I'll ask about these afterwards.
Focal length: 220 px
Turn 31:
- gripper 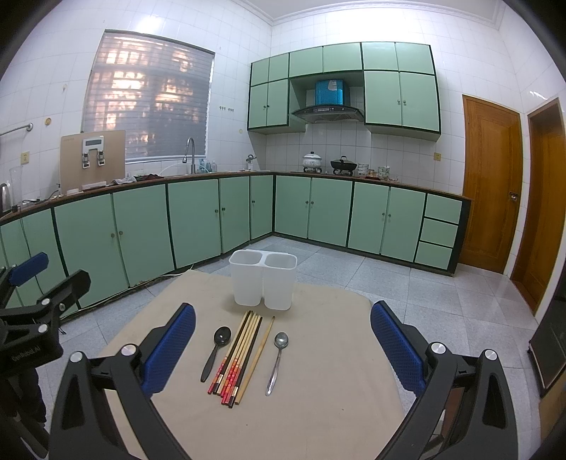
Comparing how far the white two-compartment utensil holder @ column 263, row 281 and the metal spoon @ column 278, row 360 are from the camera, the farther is the white two-compartment utensil holder.
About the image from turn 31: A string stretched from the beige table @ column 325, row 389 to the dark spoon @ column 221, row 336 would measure 0.22 metres.
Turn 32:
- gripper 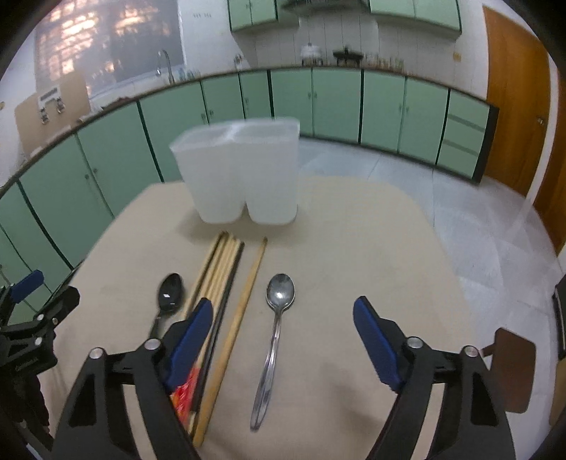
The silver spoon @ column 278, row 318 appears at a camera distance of 0.19 metres.
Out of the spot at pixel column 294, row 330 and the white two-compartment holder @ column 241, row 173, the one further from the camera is the white two-compartment holder @ column 241, row 173.
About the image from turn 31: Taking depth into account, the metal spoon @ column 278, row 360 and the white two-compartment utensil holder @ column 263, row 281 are 0.19 metres apart.
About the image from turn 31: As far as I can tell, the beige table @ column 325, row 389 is 0.29 metres from the camera.
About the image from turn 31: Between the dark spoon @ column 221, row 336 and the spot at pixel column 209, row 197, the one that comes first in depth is the dark spoon @ column 221, row 336.
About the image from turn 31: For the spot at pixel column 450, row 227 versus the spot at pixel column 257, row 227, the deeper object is the spot at pixel column 257, row 227.
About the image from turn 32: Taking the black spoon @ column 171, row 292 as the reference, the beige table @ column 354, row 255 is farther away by 0.04 metres.
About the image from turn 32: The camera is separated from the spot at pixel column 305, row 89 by 1.66 metres.
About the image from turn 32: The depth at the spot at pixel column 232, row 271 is 0.23 metres.
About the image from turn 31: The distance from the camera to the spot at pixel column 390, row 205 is 1.86 metres.
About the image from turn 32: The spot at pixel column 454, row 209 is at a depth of 1.09 metres.
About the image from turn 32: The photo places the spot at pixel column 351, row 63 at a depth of 1.45 metres.
